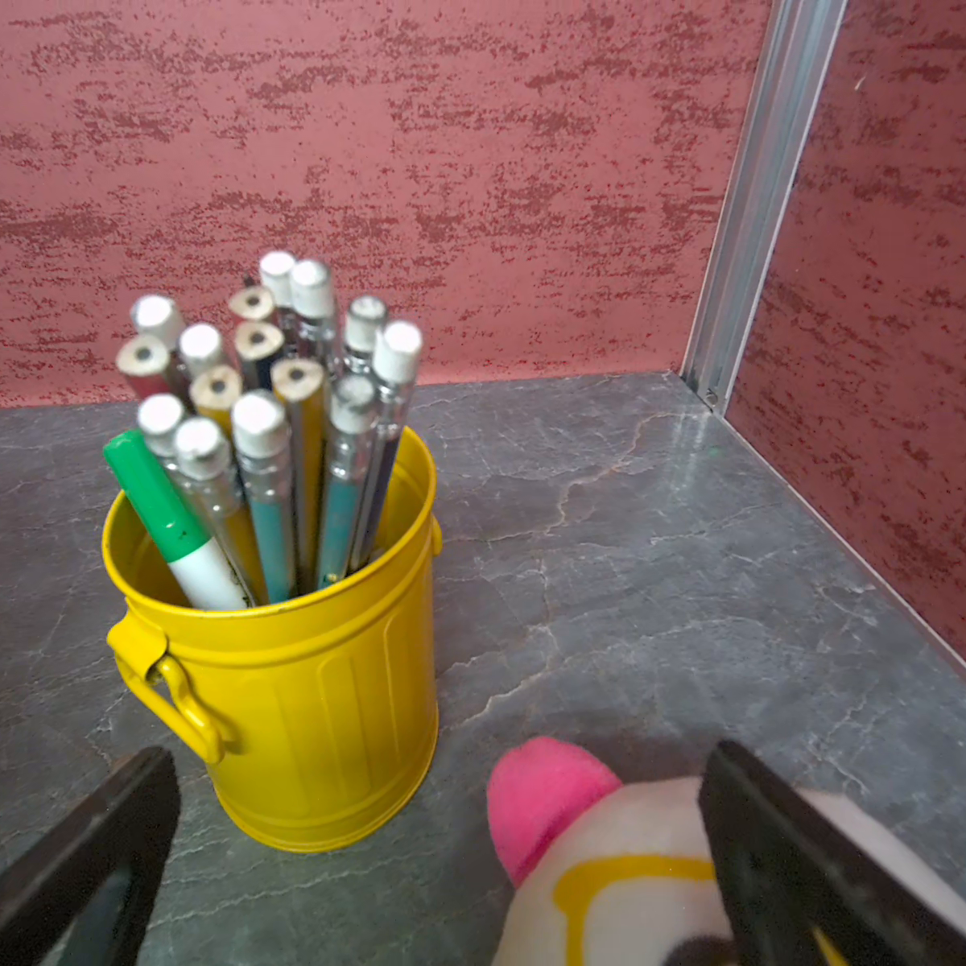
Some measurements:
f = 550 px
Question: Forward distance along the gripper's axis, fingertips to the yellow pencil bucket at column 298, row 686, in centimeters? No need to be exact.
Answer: 4 cm

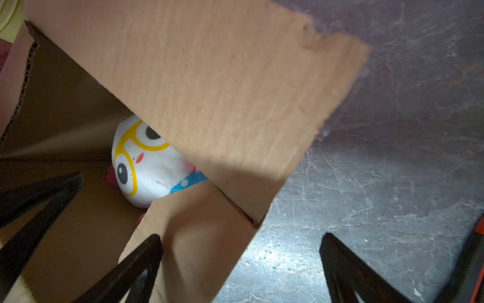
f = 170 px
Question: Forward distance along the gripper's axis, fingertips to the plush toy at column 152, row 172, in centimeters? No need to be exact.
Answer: 9 cm

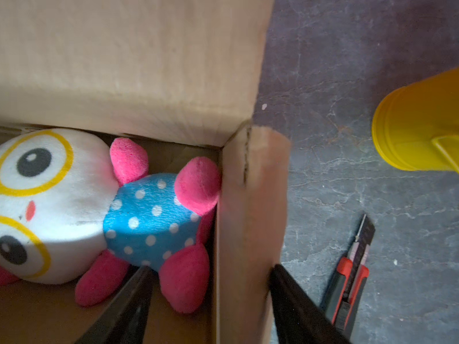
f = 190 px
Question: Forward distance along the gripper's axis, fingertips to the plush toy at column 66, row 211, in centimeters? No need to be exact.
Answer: 4 cm

